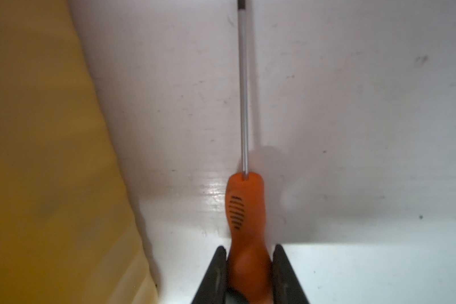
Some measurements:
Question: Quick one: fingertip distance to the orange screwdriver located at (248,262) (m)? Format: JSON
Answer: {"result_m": 0.018}

